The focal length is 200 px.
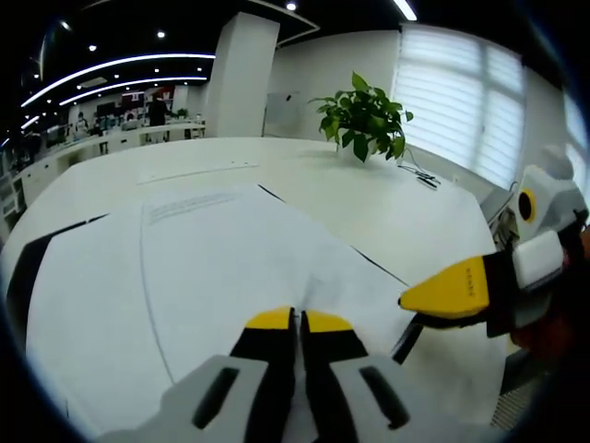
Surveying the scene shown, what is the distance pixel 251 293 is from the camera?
0.124 meters

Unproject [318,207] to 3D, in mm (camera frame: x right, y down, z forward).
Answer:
(32, -21, 293)

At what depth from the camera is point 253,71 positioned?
208.9 centimetres

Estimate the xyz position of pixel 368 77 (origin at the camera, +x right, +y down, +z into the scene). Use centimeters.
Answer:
(94.4, -191.9, 193.1)

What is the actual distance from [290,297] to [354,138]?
63.4 cm

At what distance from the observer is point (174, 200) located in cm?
21.9

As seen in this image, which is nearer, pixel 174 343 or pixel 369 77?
pixel 174 343

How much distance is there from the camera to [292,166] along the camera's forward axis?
0.492 m

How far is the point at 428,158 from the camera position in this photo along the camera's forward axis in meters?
1.740

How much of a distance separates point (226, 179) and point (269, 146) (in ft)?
1.609

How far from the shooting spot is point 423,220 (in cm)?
32.8

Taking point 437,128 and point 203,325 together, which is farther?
point 437,128

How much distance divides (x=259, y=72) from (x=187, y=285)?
302.9cm

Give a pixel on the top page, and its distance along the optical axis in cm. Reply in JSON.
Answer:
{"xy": [213, 268], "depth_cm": 13.7}

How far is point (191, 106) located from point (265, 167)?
6859 mm

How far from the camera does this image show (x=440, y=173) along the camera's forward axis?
1676 mm

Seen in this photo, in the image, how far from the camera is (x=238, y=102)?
224.6 centimetres

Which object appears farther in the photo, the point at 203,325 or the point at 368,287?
the point at 368,287
